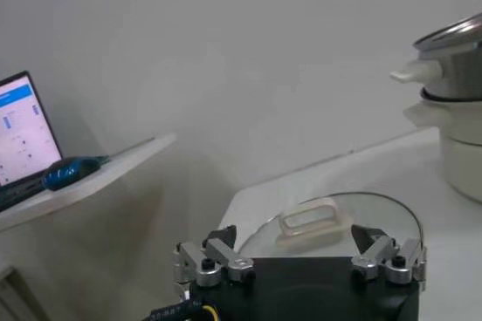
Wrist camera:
(1) Camera distance of the laptop?
Solution: Around 70.1 cm.
(2) distance camera the handle at (423, 71)
Solution: It's 34.7 cm away.
(3) How long is the handle at (423, 71), measured along its longest visible side?
Solution: Best guess, 6.3 cm.
